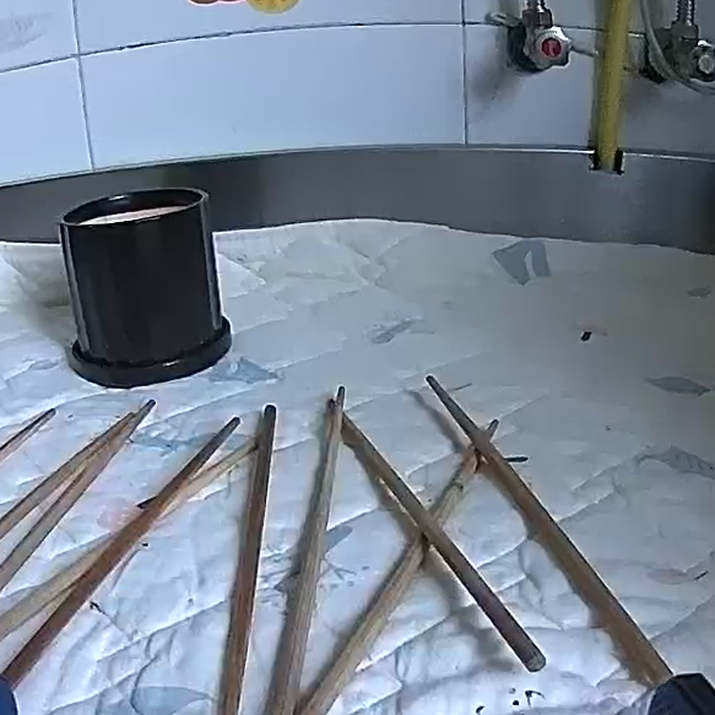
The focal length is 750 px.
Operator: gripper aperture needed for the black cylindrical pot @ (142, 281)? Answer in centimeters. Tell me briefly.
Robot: Just about 9.8 cm.
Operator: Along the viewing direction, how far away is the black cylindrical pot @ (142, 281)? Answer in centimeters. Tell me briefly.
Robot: The camera is 45.7 cm from the black cylindrical pot @ (142, 281).
